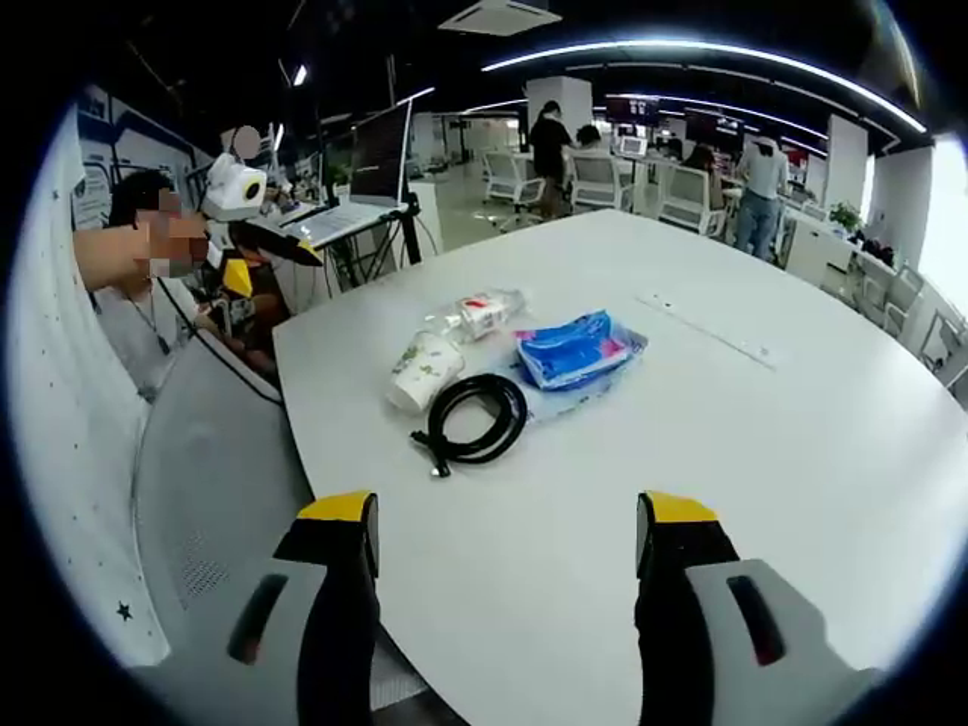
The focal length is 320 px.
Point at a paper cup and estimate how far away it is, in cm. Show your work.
Pixel: (431, 362)
Edges: (401, 409), (446, 341)
Span in the image = sqrt((446 - 401)^2 + (409 - 341)^2) = 82 px
True span ≈ 9.3 cm
Depth = focal length * true span / span in the image = 320 * 9.3 / 82 = 36.3 cm
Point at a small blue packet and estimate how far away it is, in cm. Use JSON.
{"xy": [566, 356], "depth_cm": 38.5}
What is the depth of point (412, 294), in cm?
60.2
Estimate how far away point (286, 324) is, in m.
0.56
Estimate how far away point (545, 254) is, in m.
0.72
